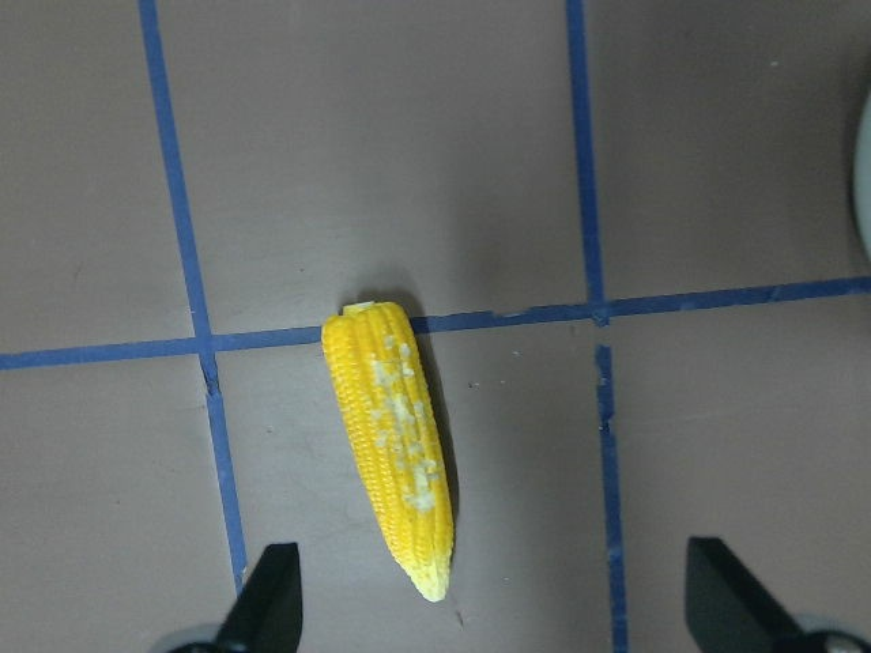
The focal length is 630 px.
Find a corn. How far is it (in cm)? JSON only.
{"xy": [370, 347], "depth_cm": 33.6}
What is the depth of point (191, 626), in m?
0.412
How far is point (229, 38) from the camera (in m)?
0.354
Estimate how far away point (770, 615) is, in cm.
11.1
